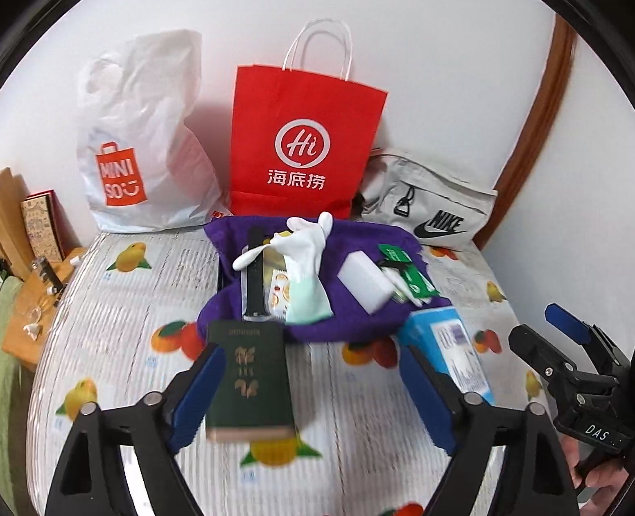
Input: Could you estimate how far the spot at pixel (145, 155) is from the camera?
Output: Roughly 25.3 cm.
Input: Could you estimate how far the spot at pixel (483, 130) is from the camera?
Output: Roughly 48.4 cm.
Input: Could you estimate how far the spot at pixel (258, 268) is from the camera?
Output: Roughly 31.8 cm.
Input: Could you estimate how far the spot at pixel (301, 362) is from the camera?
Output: Roughly 28.5 cm.
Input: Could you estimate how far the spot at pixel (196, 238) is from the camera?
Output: Roughly 38.6 cm.
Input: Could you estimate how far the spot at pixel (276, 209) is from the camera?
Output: Roughly 44.7 cm.
